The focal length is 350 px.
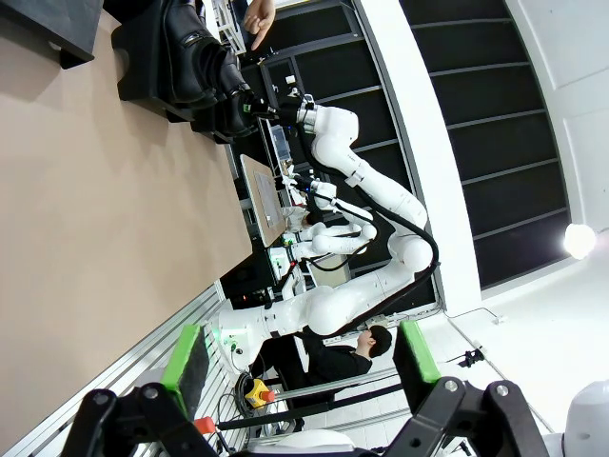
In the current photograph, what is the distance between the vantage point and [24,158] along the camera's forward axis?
28.2 cm

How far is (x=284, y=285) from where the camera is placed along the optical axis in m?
2.45

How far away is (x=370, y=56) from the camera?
4903mm

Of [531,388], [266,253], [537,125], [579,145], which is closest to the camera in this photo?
[266,253]

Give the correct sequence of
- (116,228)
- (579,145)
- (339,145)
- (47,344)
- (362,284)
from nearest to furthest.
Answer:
1. (47,344)
2. (116,228)
3. (339,145)
4. (362,284)
5. (579,145)

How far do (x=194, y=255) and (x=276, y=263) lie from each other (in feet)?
5.01

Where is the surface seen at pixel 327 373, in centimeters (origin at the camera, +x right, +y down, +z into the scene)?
(18.0, 103.0, 239.7)

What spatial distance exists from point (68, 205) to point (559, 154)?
265.76 inches

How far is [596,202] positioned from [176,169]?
6.13m

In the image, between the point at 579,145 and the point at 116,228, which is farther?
the point at 579,145

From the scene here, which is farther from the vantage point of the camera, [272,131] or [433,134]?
[272,131]

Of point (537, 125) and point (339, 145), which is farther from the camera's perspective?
point (537, 125)

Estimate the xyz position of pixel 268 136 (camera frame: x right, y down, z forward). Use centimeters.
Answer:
(-52.3, -147.3, 505.3)

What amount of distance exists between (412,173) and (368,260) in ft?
5.08

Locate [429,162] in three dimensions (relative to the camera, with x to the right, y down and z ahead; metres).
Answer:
(1.819, -1.033, 4.666)

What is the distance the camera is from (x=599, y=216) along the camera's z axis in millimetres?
4127

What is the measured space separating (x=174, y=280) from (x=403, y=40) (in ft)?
17.07

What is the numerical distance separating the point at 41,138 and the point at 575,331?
4796 millimetres

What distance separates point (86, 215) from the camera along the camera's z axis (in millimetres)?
388

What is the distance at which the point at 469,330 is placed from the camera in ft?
14.28

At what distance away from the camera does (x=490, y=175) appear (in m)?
4.86

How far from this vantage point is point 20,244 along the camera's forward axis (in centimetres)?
26.2

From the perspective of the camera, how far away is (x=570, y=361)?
274.3 centimetres
